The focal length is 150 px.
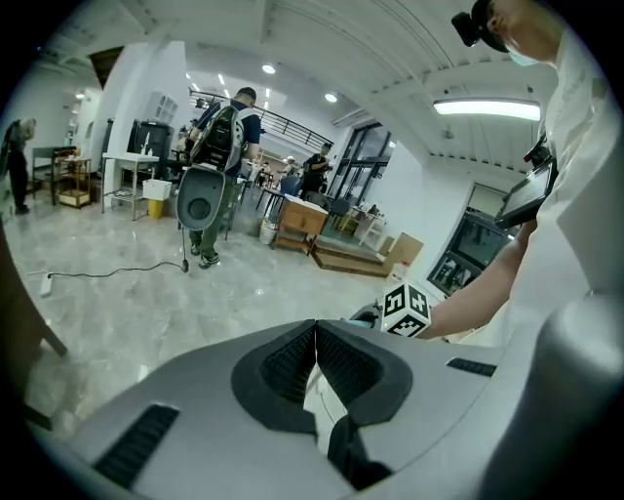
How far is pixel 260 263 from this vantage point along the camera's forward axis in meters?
1.650

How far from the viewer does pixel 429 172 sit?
2.481m

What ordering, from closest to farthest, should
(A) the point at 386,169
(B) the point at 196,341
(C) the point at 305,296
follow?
(B) the point at 196,341 < (C) the point at 305,296 < (A) the point at 386,169

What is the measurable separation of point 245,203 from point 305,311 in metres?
2.335

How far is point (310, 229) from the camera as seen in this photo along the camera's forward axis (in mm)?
2105

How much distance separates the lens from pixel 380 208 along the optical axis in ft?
11.836

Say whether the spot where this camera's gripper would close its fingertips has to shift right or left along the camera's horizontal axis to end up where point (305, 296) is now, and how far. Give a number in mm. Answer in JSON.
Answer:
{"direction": "left", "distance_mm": 79}

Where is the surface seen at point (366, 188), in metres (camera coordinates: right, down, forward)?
(1.716, -1.907, 4.410)

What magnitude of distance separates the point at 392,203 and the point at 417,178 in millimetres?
847

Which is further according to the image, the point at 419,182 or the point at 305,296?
the point at 419,182

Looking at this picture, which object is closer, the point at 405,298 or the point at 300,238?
the point at 405,298

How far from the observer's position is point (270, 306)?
1154mm

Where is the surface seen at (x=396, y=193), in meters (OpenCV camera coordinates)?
(2.060, -1.340, 3.237)

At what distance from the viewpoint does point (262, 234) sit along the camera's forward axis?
2056 mm

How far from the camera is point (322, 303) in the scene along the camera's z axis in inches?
56.76

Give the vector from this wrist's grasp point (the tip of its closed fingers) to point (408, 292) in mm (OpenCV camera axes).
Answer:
(154, 22, 110)

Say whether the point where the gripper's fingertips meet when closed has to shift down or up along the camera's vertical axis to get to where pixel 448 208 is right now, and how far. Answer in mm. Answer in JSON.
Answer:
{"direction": "up", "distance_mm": 796}

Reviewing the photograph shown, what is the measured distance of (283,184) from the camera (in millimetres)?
2581

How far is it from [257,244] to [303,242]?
0.731 m

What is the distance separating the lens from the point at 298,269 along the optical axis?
1.870 meters

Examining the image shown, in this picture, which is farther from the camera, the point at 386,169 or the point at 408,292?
the point at 386,169

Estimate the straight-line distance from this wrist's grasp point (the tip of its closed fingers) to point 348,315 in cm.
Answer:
149.4

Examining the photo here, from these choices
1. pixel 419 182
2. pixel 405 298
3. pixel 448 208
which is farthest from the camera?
pixel 419 182

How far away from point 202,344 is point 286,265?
4.176 ft

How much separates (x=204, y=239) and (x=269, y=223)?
99.9cm

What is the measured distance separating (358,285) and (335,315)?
0.855m

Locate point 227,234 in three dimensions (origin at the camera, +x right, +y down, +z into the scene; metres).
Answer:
(-1.191, -0.187, 1.898)
